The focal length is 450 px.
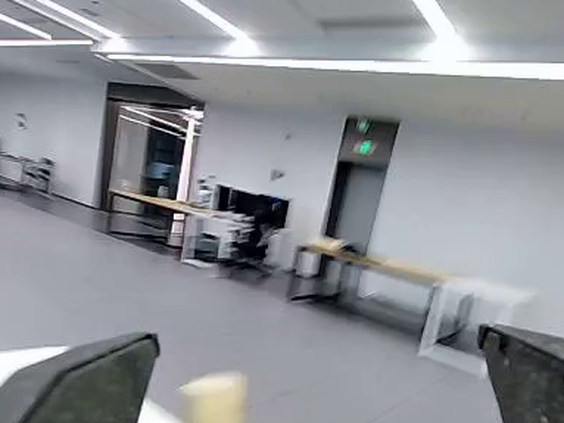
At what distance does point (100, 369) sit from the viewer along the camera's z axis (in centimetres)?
7.7

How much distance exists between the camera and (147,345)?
0.096 m

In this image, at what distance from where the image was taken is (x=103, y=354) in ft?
0.263

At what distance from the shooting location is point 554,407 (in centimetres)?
6.3

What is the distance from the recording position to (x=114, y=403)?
3.16 inches

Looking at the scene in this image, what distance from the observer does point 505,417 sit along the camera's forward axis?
0.079 meters
